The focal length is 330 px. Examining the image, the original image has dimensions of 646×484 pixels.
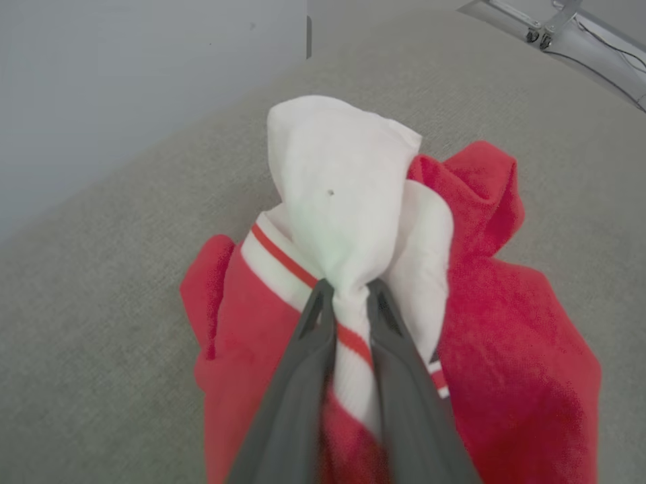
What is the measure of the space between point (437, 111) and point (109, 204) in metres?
0.277

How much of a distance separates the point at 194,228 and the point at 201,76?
225 mm

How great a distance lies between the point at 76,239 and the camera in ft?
0.752

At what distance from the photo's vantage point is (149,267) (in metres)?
0.216

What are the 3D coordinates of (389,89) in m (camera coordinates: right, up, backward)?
(0.063, 0.144, -0.303)

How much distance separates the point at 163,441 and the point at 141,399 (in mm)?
24

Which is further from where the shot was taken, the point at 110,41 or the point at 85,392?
the point at 110,41

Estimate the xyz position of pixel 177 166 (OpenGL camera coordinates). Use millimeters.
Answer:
(-105, 55, -248)

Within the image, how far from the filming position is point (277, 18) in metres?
0.381

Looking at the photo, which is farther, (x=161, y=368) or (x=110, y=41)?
(x=110, y=41)

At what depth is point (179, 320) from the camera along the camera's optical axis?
195 millimetres

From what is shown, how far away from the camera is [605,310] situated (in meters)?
0.206

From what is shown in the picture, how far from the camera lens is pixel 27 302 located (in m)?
0.206

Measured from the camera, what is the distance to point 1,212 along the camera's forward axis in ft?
1.042

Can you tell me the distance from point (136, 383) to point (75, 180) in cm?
26.6

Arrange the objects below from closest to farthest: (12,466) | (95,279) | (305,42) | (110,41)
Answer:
(12,466) < (95,279) < (110,41) < (305,42)

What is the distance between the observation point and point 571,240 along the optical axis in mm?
234

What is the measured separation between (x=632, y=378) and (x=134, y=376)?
0.290m

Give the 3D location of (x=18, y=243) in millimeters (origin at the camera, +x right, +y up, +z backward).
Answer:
(-185, -1, -212)

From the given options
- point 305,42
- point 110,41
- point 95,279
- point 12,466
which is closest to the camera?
point 12,466

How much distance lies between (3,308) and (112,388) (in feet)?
0.305

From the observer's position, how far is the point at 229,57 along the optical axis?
37.5 cm

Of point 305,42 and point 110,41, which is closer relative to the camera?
point 110,41
